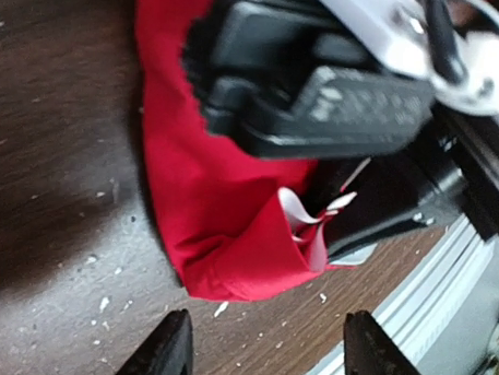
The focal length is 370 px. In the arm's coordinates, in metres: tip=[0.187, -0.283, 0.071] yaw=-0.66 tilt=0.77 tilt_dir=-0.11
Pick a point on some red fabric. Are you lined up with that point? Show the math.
Red fabric: pixel (221, 221)
Spot straight below the gripper: (179, 264)
Gap right in the picture ≈ 0.016 m
Gap up in the picture ≈ 0.017 m
Picture right, in the arm's axes = (cos(yaw), sin(yaw)) = (cos(-0.66), sin(-0.66)) = (0.790, -0.613)
Picture up, in the arm's axes = (-sin(yaw), cos(yaw)) = (0.613, 0.790)
Move = gap right * picture right + gap up * picture up = 0.016 * (0.790, -0.613) + 0.017 * (0.613, 0.790) = (0.023, 0.004) m
Goal = tip + move = (0.187, -0.283) + (0.023, 0.004) = (0.210, -0.279) m
Length of the move = sqrt(0.023^2 + 0.004^2) = 0.023 m
Lined up (within 0.02 m)? 0.023 >= 0.02, so no
